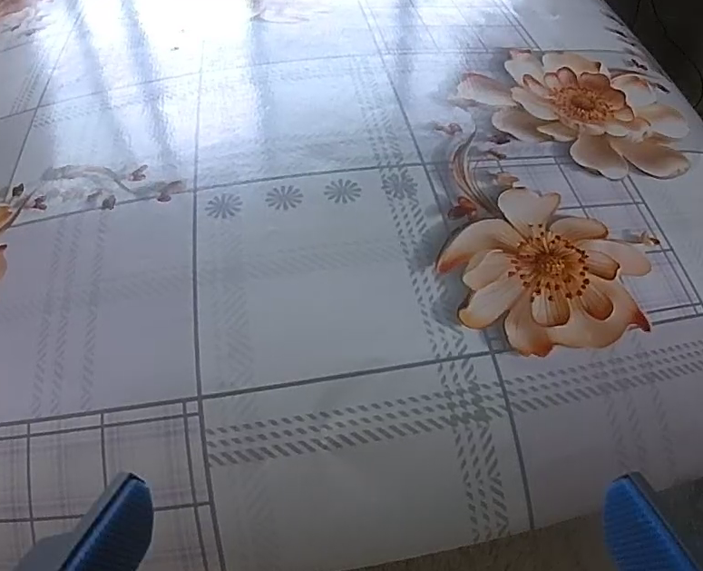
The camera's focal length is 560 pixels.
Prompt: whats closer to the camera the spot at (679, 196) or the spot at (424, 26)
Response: spot at (679, 196)

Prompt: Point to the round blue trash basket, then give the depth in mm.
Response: Can't see any round blue trash basket

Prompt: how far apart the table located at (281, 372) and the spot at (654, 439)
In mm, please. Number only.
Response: 136

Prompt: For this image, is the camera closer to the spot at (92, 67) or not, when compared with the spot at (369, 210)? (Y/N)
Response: N

